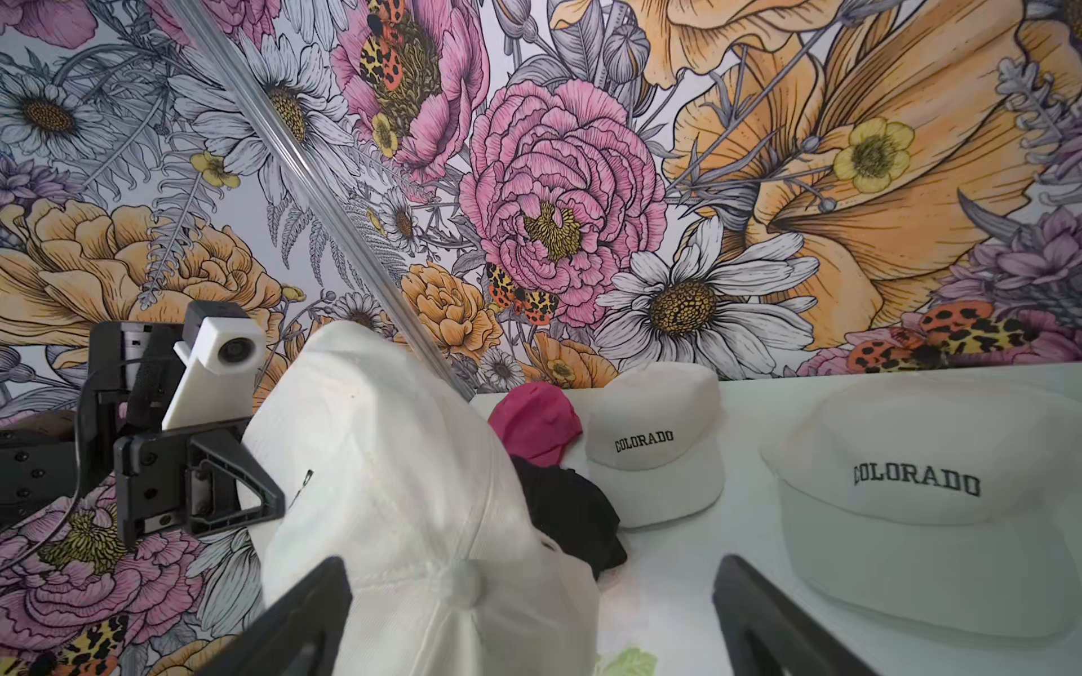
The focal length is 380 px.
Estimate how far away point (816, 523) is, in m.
0.369
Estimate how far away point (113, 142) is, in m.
0.585
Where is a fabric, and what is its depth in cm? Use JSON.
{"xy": [572, 512], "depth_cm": 41.3}
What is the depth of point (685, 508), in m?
0.451
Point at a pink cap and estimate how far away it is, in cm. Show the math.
Position in the image: (535, 423)
Edge pixels: (503, 398), (567, 445)
Size in pixels = √((567 - 503)² + (445 - 398)²) = 79 px
True size ≈ 13.6 cm
Distance from the camera = focal length × true size / size in pixels = 380 × 13.6 / 79 = 65.4 cm
